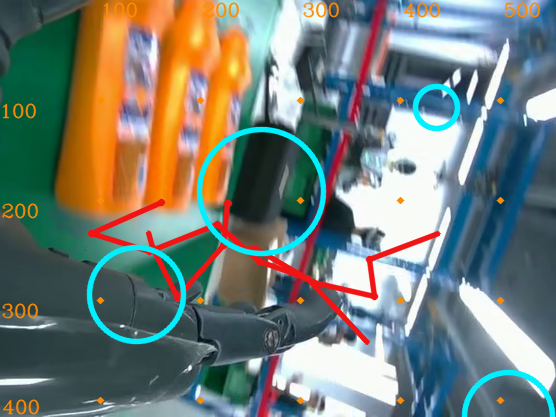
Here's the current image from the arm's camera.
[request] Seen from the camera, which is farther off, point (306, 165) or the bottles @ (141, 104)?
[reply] point (306, 165)
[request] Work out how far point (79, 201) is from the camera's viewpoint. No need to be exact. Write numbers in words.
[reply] thirty-five centimetres
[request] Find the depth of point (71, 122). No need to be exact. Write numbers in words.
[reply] thirty-five centimetres
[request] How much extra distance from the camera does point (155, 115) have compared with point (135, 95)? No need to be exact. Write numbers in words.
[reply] eight centimetres
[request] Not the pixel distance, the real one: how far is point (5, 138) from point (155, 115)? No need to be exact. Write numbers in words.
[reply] seventeen centimetres
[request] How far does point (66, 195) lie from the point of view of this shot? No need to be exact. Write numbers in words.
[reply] thirty-six centimetres
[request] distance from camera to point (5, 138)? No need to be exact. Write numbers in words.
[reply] thirty-two centimetres
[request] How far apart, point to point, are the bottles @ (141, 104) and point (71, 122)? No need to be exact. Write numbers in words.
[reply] seven centimetres
